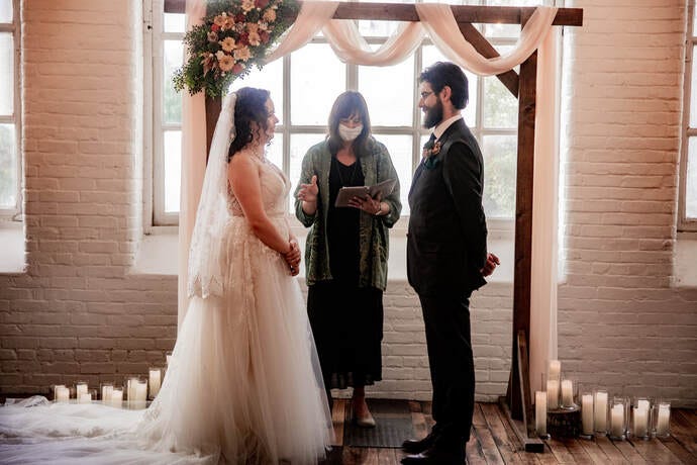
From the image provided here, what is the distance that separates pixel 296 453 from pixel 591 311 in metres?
2.18

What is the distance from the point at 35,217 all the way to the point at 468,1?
114 inches

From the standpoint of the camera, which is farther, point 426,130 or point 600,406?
point 426,130

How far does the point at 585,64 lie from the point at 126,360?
10.6 ft

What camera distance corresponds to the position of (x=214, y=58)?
3934 millimetres

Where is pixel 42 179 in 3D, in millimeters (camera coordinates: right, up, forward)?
(-1783, 309, 4746)

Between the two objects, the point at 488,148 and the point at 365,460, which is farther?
the point at 488,148

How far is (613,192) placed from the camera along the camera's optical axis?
15.6 ft

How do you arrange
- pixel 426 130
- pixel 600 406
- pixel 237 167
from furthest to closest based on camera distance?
pixel 426 130 > pixel 600 406 > pixel 237 167

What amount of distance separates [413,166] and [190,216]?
163 cm

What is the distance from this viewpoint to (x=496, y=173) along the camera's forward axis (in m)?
5.17

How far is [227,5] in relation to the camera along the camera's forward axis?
3967 mm

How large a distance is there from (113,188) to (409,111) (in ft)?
6.13

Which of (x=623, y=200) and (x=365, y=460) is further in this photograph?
(x=623, y=200)

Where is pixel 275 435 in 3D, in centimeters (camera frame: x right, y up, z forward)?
(-32, -88, 353)

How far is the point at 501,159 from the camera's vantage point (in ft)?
16.9

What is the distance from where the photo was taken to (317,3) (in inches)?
158

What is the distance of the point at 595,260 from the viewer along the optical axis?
4.80m

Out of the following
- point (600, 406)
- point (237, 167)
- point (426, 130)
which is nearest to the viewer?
point (237, 167)

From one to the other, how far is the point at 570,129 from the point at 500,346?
1.35 meters

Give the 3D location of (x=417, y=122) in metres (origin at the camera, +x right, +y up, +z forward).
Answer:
(0.44, 0.69, 5.12)

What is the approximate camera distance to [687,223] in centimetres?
510

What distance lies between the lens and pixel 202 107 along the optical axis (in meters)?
4.09
